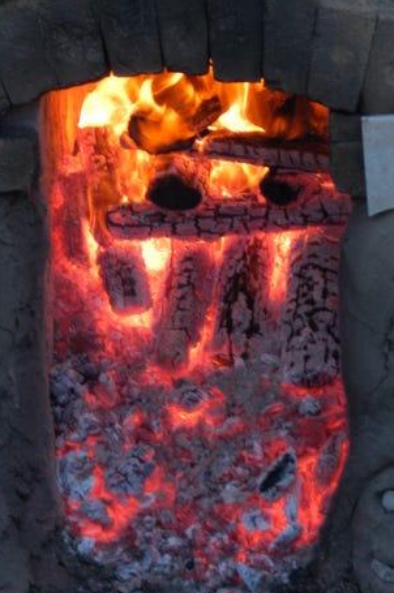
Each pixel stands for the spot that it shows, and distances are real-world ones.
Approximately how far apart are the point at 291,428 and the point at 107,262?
3.18 feet

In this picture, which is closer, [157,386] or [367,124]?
[367,124]

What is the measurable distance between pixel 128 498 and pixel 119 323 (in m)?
0.73

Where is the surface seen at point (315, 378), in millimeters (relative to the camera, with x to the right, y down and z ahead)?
(411, 286, 4841)

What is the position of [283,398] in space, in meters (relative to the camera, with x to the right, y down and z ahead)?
(0.30, 0.36, 4.88)

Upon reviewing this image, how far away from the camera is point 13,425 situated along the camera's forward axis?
4473mm

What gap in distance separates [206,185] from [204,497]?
1.27 metres

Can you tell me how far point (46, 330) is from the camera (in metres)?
4.67

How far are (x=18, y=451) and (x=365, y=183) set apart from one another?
142cm

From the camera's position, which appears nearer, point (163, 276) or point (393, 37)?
point (393, 37)

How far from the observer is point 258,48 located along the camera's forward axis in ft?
13.2

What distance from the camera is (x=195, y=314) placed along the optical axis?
5.08m

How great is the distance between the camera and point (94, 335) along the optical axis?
16.7ft

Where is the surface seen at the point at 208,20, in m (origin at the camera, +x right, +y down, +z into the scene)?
(0.03, -0.80, 3.99)

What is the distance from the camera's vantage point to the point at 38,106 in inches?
168

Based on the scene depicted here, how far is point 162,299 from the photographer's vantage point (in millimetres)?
5153

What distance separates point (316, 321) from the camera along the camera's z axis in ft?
16.1

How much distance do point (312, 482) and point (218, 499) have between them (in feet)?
1.05

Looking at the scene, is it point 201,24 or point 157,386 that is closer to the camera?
point 201,24

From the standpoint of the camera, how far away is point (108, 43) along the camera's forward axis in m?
4.04

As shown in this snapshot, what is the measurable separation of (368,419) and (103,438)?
3.38 ft
